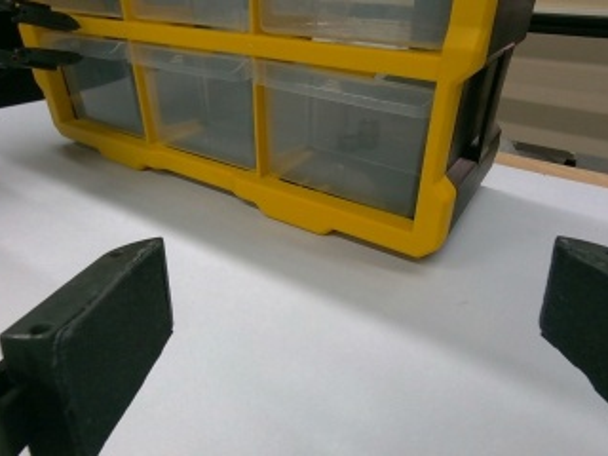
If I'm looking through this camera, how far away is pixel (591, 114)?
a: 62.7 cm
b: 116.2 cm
b
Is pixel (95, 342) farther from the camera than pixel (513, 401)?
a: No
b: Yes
a
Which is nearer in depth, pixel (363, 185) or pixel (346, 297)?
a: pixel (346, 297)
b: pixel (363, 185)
a
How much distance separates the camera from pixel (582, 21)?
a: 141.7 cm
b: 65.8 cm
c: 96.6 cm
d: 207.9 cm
c
